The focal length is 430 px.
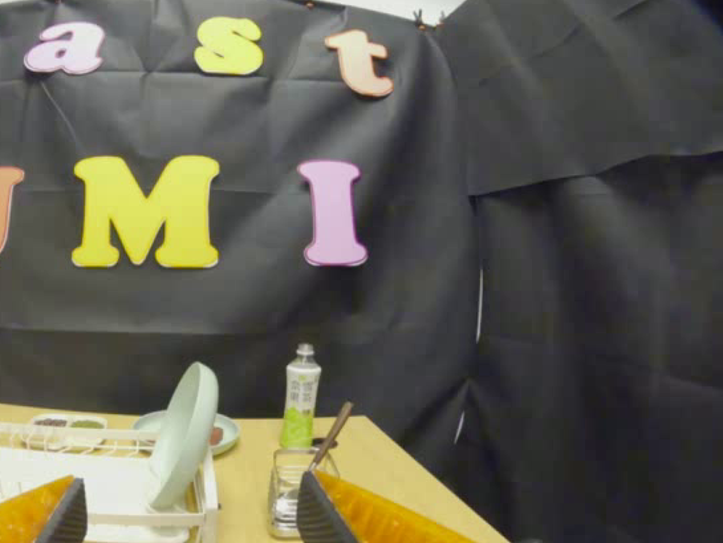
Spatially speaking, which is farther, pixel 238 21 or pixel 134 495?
pixel 238 21

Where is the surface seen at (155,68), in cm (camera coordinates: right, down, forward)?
(-46.7, -63.2, 90.9)

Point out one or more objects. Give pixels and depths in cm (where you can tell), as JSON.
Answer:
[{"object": "green-labelled bottle", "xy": [301, 397], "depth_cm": 71.7}, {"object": "small clear basket", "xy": [285, 494]}, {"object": "white dish rack", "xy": [36, 474], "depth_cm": 39.7}, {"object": "small dish", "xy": [68, 425]}, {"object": "pale green plate", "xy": [183, 434]}]

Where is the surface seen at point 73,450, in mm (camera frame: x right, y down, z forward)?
(-440, 336, 513)

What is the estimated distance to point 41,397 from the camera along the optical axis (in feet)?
2.448

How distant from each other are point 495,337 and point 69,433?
1006 millimetres

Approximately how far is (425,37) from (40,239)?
4.448 feet

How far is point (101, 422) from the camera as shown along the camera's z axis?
25.99 inches

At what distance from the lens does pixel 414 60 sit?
46.58 inches

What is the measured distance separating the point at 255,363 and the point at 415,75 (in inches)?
41.55

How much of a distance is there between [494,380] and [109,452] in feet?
3.041

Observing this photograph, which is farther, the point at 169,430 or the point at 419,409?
the point at 419,409

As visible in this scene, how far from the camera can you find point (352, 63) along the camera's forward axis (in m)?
1.107

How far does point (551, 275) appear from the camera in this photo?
928mm

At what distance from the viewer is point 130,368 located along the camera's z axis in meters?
0.845

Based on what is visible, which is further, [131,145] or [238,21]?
[238,21]

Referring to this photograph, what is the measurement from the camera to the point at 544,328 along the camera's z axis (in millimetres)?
936

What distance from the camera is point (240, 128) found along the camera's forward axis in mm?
991
